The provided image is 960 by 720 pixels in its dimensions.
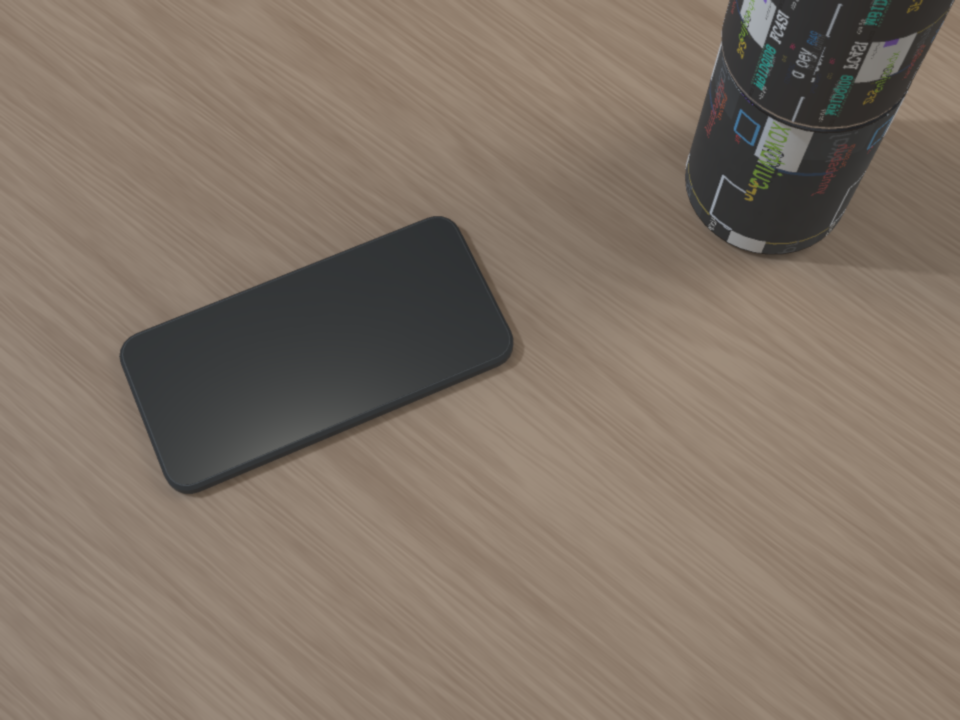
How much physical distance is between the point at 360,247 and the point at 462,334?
0.061 metres

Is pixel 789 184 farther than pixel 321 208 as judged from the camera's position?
No

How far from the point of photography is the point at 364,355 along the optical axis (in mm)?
586

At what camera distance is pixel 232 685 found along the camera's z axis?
0.541m

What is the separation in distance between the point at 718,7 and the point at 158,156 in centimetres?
27.6

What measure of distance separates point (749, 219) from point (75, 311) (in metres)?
0.294

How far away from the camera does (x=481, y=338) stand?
0.590 meters

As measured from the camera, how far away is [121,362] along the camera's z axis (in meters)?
0.585

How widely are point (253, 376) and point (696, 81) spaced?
25.0 centimetres

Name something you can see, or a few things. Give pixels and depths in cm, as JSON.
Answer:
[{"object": "phone", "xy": [313, 353], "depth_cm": 58.6}]

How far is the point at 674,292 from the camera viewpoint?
23.93 inches

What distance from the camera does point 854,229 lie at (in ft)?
2.036

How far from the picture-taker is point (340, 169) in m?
0.630

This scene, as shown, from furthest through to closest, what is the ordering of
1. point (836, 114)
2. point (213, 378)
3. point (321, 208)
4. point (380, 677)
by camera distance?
point (321, 208) → point (213, 378) → point (380, 677) → point (836, 114)

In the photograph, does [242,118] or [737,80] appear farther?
[242,118]

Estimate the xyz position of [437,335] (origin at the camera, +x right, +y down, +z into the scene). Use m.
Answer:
(-0.018, -0.010, 0.590)

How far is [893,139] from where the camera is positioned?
0.639 m

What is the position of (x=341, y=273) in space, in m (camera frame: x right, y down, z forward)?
(-0.060, -0.038, 0.601)
